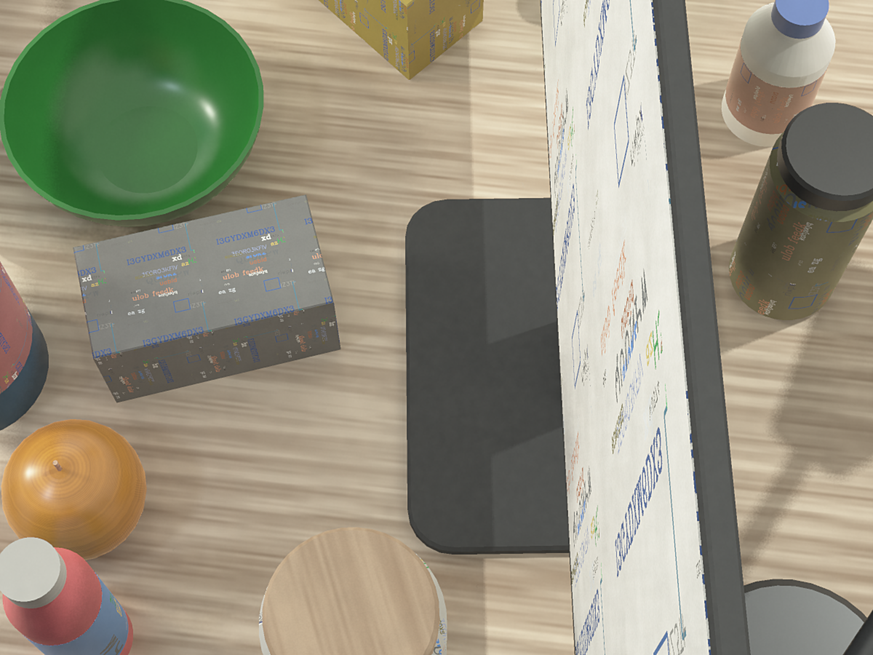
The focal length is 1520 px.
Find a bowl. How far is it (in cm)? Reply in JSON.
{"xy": [132, 110], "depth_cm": 95.5}
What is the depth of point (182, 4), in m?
0.924
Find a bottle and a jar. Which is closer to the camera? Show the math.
Bottle: at (778, 68), depth ≈ 87.6 cm
Jar: at (806, 212), depth ≈ 78.3 cm
Comparison: 78.3 < 87.6
Closer to the camera: jar
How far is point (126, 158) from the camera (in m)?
0.941
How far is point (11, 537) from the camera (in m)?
0.846
